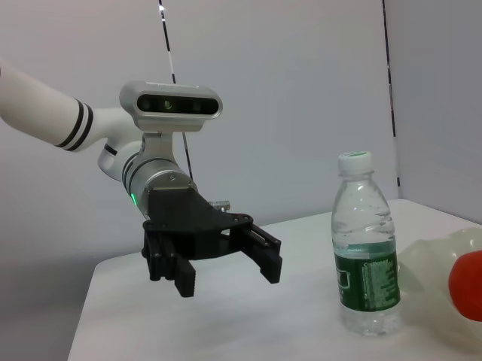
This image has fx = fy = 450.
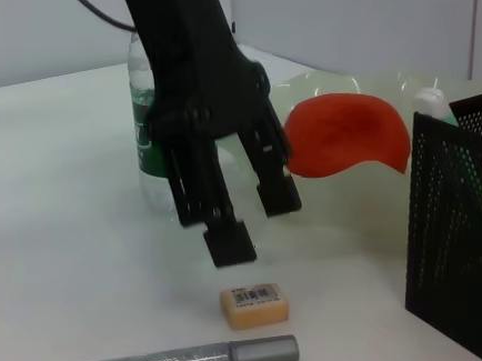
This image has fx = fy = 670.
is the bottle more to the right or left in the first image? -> right
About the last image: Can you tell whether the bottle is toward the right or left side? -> left
